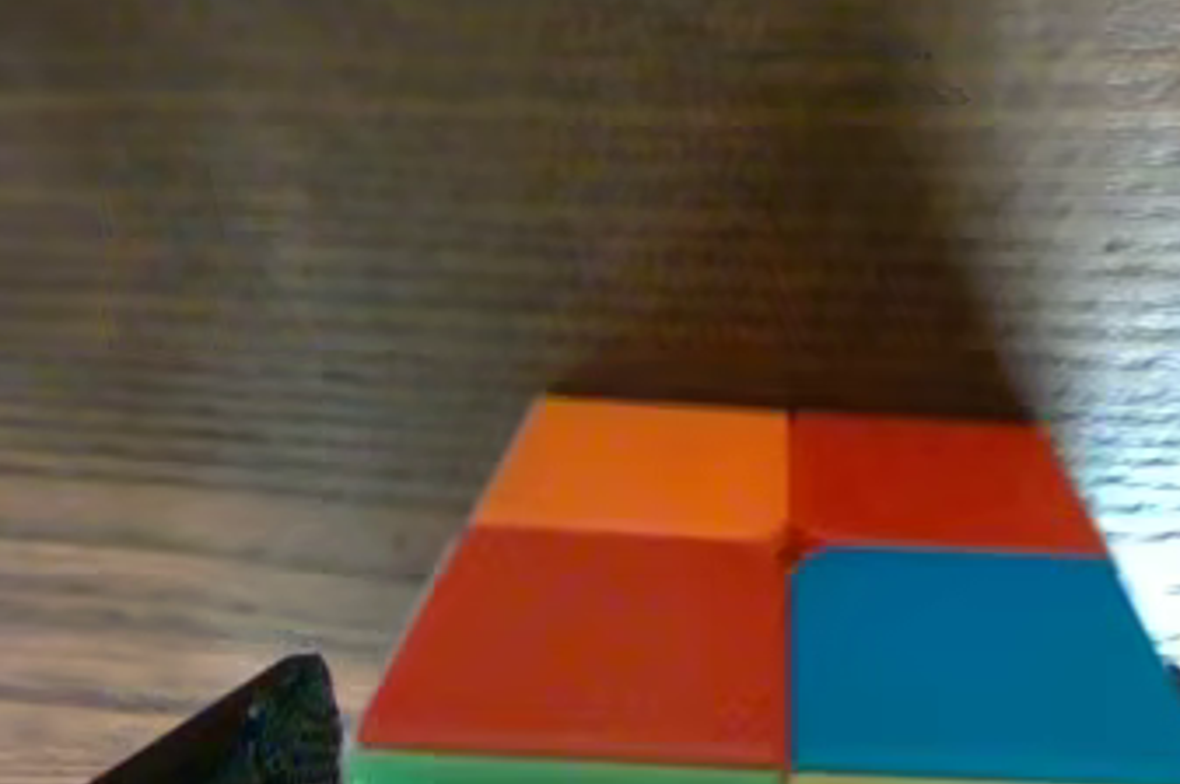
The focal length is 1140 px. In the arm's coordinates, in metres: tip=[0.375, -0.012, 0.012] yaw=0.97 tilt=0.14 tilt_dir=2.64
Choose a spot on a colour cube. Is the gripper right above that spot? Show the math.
Colour cube: pixel (782, 708)
Where the gripper would land: (763, 578)
Gap right in the image ≈ 0.003 m
Gap up in the image ≈ 0.018 m (measured parallel to the ground, though from here the point appears below the landing spot)
Image right, in the arm's axes = (cos(yaw), sin(yaw)) = (cos(0.97), sin(0.97)) = (0.565, 0.825)
Image up, in the arm's axes = (-sin(yaw), cos(yaw)) = (-0.825, 0.565)
Move = gap right · image right + gap up · image up = 0.003 · (0.565, 0.825) + 0.018 · (-0.825, 0.565) = (-0.013, 0.013) m
Target = tip + move = (0.375, -0.012) + (-0.013, 0.013) = (0.362, 0.001) m
Distance to move = √((-0.013)² + 0.013²) = 0.018 m
Lined up (within 0.02 m)? 0.018 < 0.02, so yes
